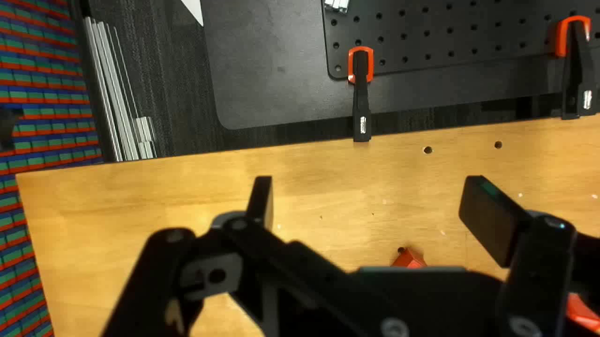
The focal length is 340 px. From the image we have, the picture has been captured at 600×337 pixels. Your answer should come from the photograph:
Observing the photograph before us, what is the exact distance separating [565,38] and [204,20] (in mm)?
436

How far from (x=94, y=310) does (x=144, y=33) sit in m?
1.279

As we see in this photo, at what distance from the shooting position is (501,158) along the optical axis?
0.441m

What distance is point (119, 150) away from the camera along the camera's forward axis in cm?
151.8

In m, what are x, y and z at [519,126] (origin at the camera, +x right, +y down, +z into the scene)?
(0.275, -0.056, 0.433)

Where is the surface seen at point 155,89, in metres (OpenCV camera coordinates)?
(-0.636, -0.356, 1.503)

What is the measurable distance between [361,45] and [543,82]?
22.7cm

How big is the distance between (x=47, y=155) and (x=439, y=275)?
136.7cm

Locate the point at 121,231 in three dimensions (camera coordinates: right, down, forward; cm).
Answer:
(-26.8, 9.1, 51.5)

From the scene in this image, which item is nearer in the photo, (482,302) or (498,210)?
(482,302)

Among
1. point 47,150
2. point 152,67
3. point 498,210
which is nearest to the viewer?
point 498,210

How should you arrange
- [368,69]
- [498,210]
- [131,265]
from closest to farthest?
[498,210] < [368,69] < [131,265]

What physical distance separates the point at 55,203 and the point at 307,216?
1.266 feet

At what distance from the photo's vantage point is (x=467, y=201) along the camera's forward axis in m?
0.152

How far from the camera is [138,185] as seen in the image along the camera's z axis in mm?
501

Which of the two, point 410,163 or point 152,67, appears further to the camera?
point 152,67

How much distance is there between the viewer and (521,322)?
2.71 inches

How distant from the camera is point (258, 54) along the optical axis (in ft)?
1.476

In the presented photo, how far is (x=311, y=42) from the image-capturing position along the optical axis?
44.0 cm

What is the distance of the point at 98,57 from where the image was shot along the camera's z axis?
1407 millimetres

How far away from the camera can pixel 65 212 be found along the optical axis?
1.717ft

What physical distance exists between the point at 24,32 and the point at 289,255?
140.4cm

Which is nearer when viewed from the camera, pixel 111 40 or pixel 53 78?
pixel 53 78
